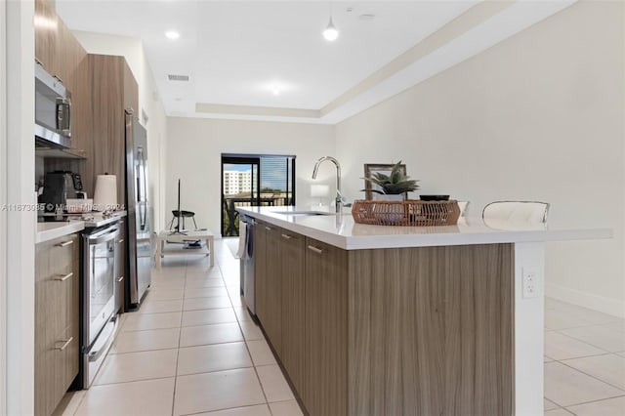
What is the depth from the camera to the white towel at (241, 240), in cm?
319.7
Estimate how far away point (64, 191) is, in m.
2.668
